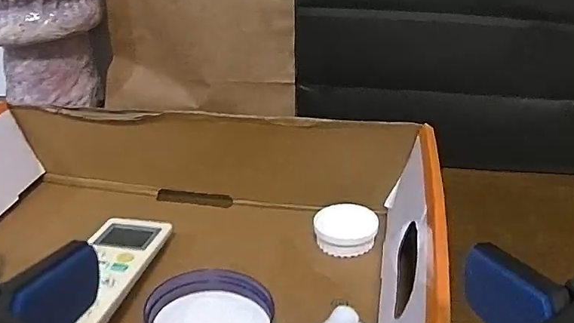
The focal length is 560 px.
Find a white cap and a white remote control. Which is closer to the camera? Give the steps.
White cap: at (347, 230), depth: about 34.2 cm
White remote control: at (121, 275), depth: about 29.4 cm
Compare the depths: 29.4 < 34.2
Answer: white remote control
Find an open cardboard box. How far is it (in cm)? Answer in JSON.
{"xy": [222, 143], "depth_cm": 39.3}
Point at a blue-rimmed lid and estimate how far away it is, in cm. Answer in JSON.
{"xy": [209, 321], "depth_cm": 27.8}
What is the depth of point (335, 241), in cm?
33.9
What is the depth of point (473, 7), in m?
0.41
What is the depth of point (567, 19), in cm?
39.2
